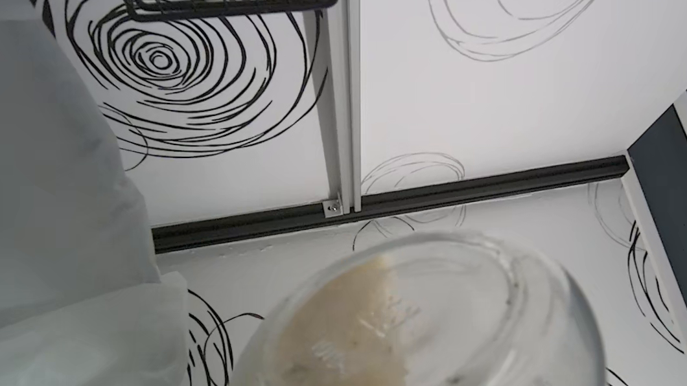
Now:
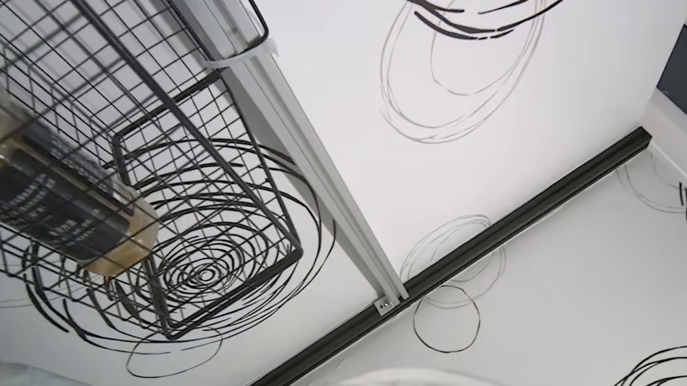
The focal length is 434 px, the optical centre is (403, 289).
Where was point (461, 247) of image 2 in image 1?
[427, 187]
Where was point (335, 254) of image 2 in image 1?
[309, 119]
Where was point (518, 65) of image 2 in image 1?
[566, 14]
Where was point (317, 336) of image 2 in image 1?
[250, 208]
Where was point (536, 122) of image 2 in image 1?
[551, 91]
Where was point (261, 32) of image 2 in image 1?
out of view
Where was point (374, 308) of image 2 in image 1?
[321, 207]
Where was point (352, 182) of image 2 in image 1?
[363, 44]
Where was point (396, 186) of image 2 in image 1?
[401, 78]
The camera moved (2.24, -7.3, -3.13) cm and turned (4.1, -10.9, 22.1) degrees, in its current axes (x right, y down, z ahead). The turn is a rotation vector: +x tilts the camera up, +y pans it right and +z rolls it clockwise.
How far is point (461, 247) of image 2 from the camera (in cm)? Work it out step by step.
Match in image 1: (427, 187)
Lens distortion: small, but non-square pixels can throw off triangulation
Depth by eye ≈ 77.7 cm
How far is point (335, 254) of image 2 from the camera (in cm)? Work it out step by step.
Match in image 1: (309, 119)
Lens distortion: small, but non-square pixels can throw off triangulation
Depth by eye ≈ 60.5 cm
